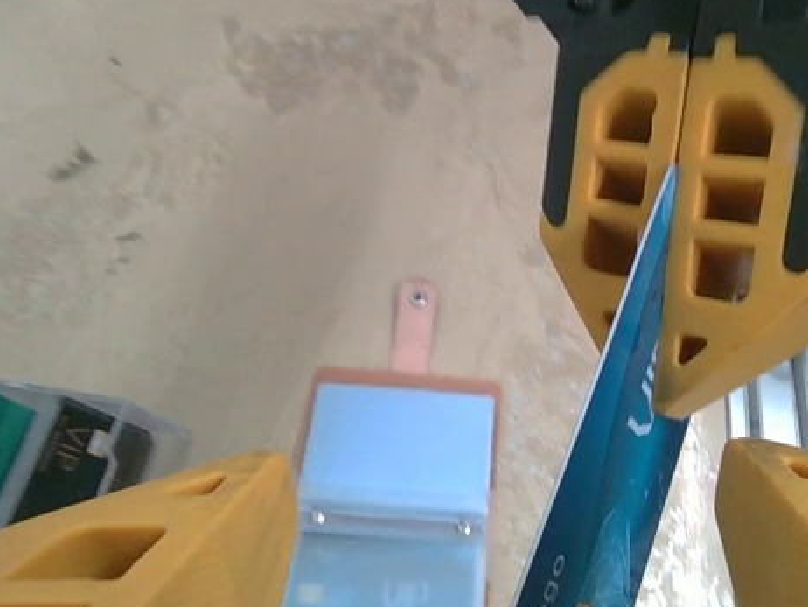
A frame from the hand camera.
From the end effector fingertips to the blue card at 579,586 it is 2.6 centimetres.
